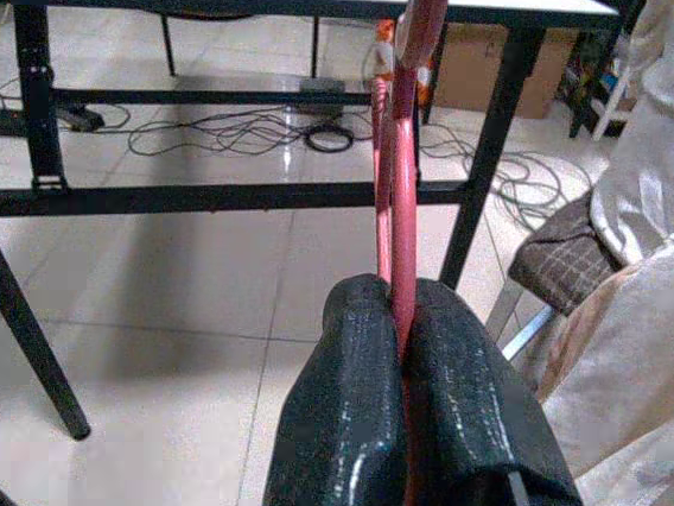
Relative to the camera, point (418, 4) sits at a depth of 0.072 m.
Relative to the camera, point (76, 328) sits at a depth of 0.915 m.
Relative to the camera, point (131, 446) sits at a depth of 0.765 m.
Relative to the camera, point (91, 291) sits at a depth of 0.980 m.
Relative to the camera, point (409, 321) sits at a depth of 0.077 m.
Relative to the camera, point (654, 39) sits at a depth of 0.599 m.
